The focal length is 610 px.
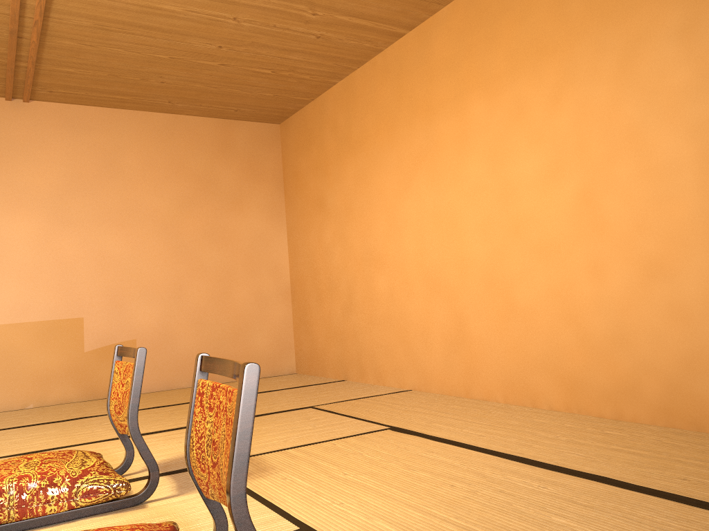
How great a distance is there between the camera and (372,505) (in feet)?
6.41

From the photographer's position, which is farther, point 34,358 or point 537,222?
point 34,358

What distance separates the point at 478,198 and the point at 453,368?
1113 millimetres

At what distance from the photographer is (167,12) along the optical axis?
3739 mm

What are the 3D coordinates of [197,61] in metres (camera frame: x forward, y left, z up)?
(4.49, 1.15, 1.59)

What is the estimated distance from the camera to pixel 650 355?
2.79 metres

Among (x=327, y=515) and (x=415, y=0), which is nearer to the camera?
(x=327, y=515)

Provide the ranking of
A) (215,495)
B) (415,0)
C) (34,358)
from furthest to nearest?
(34,358)
(415,0)
(215,495)

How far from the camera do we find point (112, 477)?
209 centimetres

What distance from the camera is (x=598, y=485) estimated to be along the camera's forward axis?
2.00 m

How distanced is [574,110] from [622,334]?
114 centimetres

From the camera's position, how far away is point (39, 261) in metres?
4.99

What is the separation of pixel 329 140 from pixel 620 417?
3.35 meters

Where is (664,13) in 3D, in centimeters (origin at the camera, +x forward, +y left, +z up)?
(267, -135, 115)

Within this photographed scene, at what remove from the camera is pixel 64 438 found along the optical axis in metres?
3.49

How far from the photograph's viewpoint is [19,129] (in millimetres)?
4980

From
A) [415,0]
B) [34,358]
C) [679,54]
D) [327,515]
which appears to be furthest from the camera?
[34,358]

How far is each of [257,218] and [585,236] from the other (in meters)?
3.61

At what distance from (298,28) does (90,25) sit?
130 centimetres

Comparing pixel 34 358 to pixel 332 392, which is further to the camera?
pixel 34 358

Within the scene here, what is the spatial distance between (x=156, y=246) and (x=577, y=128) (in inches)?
149

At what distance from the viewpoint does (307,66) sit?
474 cm

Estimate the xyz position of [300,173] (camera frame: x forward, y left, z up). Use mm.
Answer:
(5817, 515, 986)
